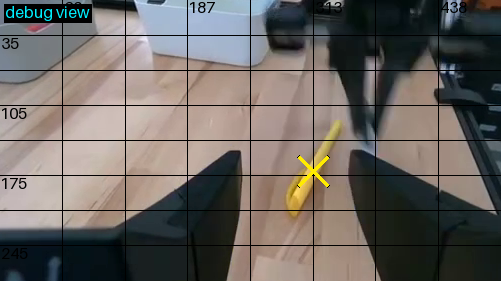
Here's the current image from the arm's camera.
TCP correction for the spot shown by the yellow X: 3.1cm right; 10.2cm down.
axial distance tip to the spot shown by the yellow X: 17.1cm.
